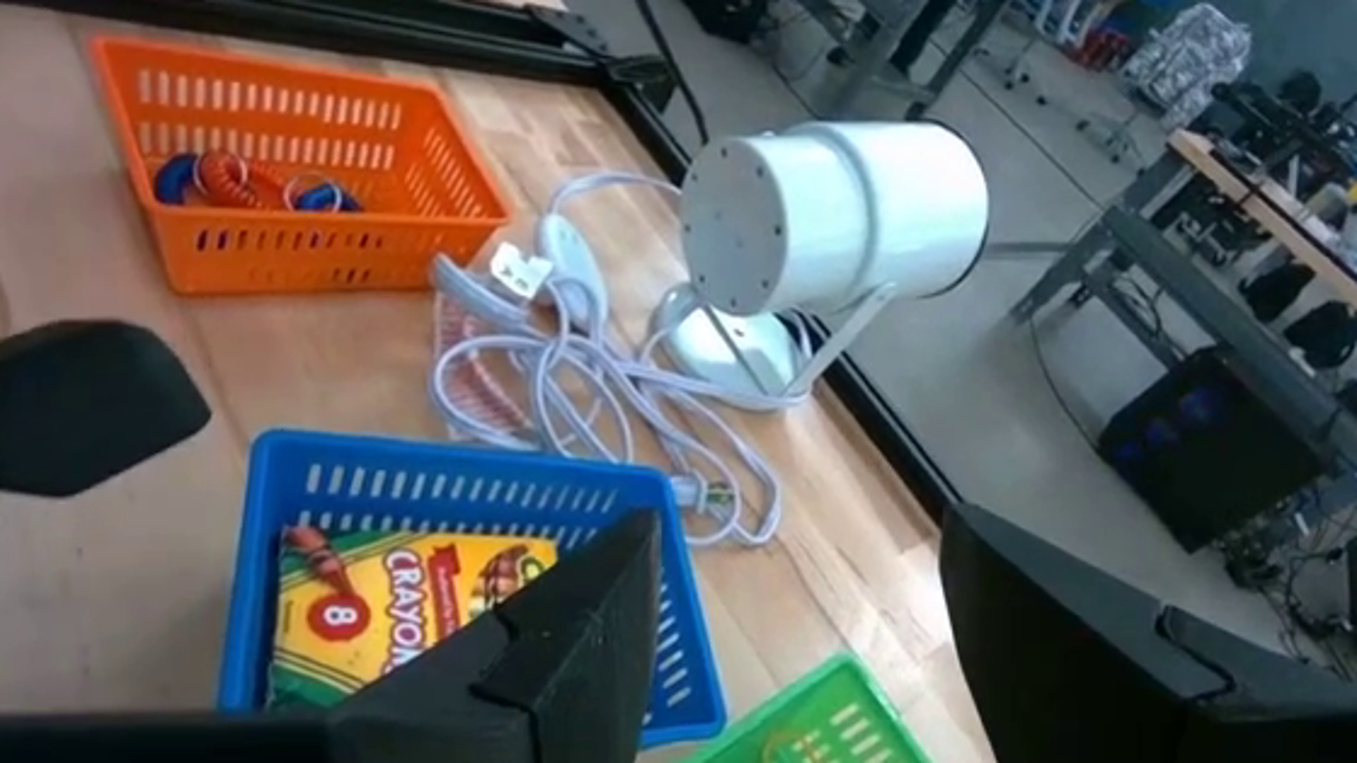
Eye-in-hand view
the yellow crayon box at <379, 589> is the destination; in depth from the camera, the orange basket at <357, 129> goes closer
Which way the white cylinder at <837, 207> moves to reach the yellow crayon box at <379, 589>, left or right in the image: left.
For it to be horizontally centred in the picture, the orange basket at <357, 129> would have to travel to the right.
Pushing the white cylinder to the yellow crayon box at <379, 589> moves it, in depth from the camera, closer
